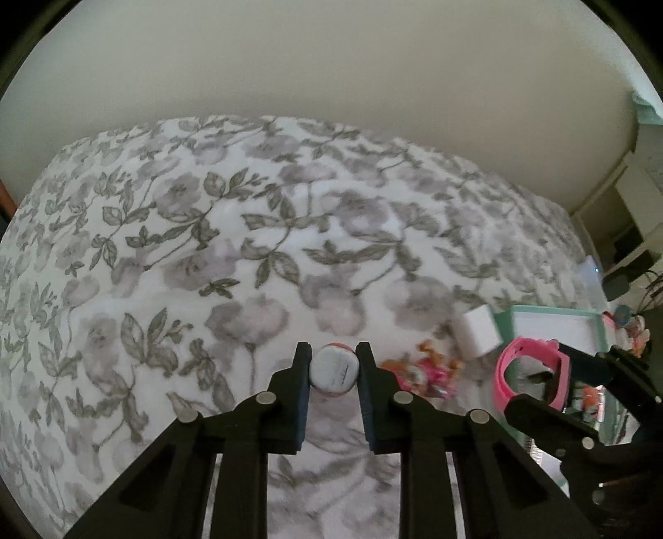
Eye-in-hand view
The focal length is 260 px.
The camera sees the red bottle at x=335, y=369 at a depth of eleven centimetres.
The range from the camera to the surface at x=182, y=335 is nineteen centimetres.
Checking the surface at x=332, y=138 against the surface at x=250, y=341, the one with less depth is the surface at x=250, y=341.
